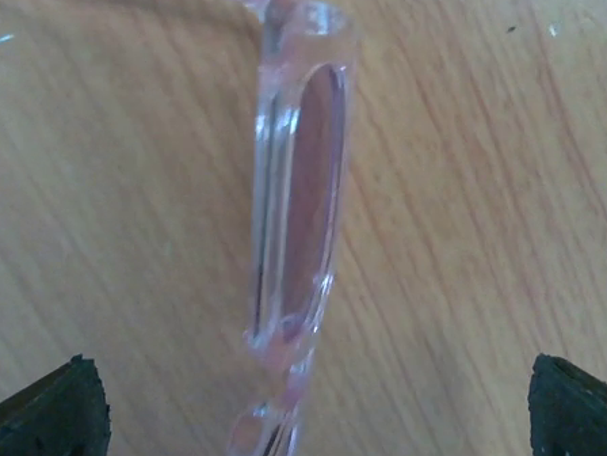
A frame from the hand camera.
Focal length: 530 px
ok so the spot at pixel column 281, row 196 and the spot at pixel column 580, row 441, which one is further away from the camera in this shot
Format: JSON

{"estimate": "spot at pixel column 281, row 196"}

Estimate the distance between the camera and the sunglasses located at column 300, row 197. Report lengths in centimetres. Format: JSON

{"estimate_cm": 12.1}

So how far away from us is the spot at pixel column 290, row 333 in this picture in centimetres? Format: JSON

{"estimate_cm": 13.3}

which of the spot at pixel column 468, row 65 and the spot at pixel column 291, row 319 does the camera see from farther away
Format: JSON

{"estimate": "spot at pixel column 291, row 319"}

